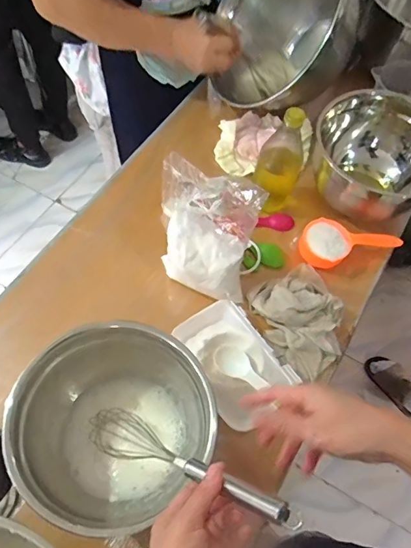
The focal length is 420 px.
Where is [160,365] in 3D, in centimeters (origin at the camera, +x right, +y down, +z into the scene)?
(-5.6, 11.6, 51.7)

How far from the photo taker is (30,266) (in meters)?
0.629

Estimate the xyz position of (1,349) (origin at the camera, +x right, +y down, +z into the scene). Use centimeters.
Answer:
(-28.8, 10.7, 57.4)

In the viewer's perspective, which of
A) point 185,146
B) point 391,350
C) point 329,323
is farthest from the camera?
point 391,350

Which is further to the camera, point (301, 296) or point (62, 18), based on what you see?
point (62, 18)

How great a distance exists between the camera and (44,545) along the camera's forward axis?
33.2 centimetres

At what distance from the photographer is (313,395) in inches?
14.47

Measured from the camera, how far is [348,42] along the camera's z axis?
28.19 inches

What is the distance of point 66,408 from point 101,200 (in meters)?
0.342

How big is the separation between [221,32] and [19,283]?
0.497 m

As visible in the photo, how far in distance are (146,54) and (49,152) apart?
1101 mm

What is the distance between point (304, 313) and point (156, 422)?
0.818 ft

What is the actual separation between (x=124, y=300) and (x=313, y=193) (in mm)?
357

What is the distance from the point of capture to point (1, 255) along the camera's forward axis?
149.2 cm

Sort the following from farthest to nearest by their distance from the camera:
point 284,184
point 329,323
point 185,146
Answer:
point 185,146, point 284,184, point 329,323

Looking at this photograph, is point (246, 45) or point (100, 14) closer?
point (100, 14)

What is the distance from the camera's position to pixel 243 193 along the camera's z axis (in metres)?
0.492

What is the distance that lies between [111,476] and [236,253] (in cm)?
32.1

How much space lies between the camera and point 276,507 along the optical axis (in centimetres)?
31.5

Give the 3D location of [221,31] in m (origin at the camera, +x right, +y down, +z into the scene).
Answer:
(0.024, -0.374, 0.691)

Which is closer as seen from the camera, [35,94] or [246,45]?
[246,45]

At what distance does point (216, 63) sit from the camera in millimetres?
728

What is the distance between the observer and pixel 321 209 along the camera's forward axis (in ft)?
2.375
